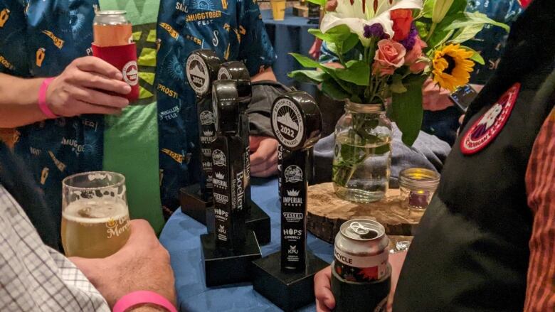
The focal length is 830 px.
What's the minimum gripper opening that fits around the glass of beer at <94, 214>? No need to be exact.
0.1 m
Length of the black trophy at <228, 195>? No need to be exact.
0.3 m
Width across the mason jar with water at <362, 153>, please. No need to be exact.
0.1 m
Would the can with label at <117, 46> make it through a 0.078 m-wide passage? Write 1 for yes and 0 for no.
1
